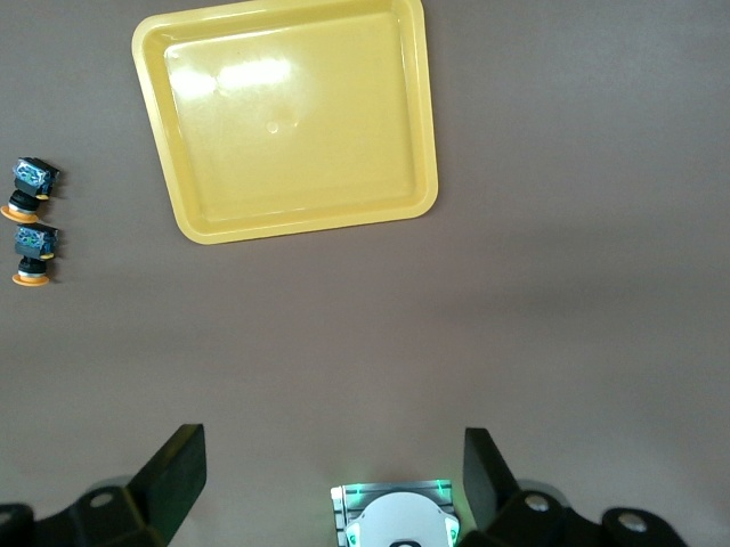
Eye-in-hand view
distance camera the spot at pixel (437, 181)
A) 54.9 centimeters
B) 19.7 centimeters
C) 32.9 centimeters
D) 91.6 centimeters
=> A
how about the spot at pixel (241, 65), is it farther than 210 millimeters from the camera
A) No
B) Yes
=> B
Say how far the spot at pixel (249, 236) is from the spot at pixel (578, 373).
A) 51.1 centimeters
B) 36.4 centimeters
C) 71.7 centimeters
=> A
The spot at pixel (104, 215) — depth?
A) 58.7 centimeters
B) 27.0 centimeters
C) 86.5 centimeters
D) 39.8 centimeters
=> A
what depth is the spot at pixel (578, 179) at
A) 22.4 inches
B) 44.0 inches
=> A
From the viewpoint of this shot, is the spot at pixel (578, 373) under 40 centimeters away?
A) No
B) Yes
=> A
